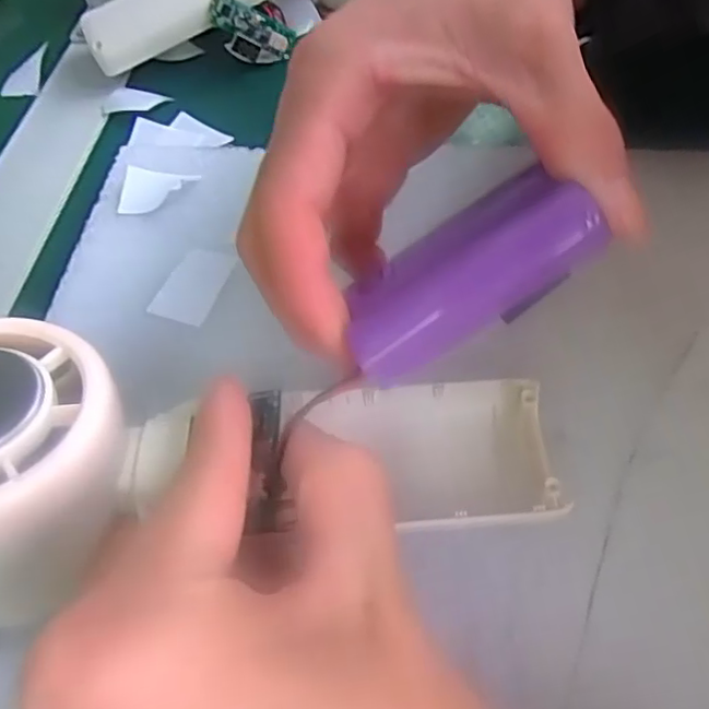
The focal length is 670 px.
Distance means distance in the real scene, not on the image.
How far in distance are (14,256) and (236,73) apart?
0.433 feet

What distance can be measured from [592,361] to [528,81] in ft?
0.286

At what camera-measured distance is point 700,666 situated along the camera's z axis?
0.159 m

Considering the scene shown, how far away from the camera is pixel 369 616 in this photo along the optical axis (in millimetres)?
125

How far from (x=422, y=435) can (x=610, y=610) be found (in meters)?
0.067

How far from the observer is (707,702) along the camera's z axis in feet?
0.506

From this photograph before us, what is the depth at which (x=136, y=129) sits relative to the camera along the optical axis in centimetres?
30.0

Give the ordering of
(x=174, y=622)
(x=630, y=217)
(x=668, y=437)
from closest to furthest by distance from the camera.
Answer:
1. (x=174, y=622)
2. (x=630, y=217)
3. (x=668, y=437)

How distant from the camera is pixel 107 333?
0.235m

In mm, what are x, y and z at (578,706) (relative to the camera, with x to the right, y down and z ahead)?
(53, 83, 159)

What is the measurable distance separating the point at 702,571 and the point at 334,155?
0.467 feet

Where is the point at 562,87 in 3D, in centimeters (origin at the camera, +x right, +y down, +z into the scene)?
(4.9, -6.3, 14.9)

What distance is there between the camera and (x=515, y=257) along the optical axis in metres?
0.153

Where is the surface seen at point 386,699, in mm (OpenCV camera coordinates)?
(6, 54, 110)

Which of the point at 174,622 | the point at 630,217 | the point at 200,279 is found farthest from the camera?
the point at 200,279

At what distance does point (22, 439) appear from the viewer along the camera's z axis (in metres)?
0.154

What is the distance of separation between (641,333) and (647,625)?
83 millimetres

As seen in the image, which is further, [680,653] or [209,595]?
[680,653]

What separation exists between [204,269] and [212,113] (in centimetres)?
10.5

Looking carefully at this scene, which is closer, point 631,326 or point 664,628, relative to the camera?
point 664,628

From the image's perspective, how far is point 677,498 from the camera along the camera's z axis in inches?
7.08

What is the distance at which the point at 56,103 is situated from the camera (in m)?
0.321

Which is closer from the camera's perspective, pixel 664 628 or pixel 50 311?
pixel 664 628
